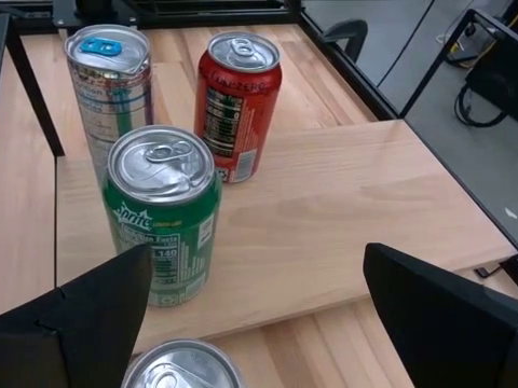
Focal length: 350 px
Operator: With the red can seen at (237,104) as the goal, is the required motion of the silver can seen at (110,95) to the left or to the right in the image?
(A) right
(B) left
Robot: (A) right
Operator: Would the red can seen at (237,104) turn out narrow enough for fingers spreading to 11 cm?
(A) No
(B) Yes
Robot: (B) Yes
